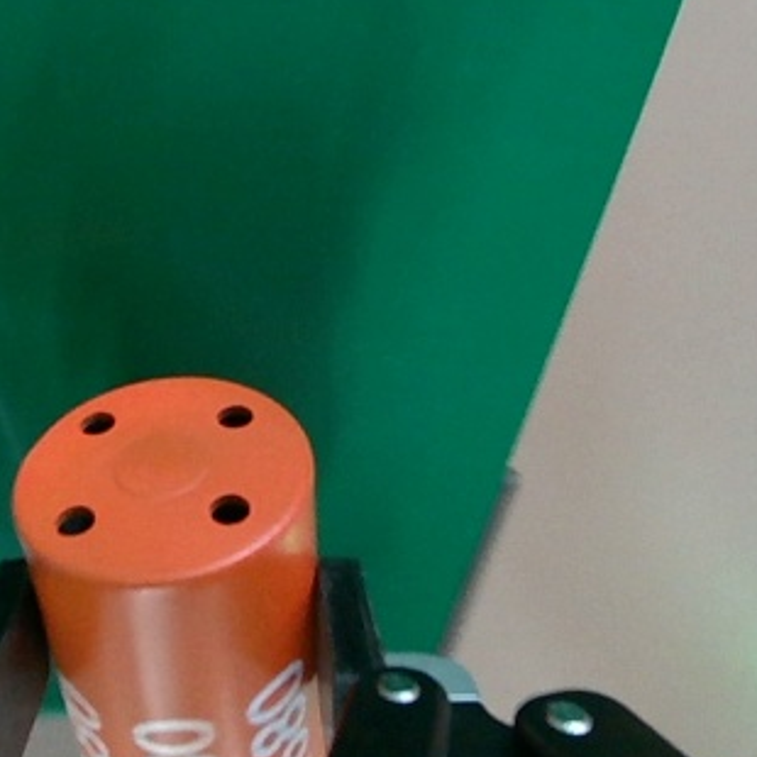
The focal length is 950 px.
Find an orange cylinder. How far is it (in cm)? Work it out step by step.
Position in the image: (164, 499)
Edges: (39, 607), (313, 600)
Size in the image = √((313 − 39)² + (607 − 600)²) = 274 px
True size ≈ 4.0 cm
Depth = focal length × true size ÷ size in the image = 950 × 4.0 ÷ 274 = 13.9 cm
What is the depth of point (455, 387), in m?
0.215
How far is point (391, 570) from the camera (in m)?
0.231
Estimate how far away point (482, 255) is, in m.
0.204
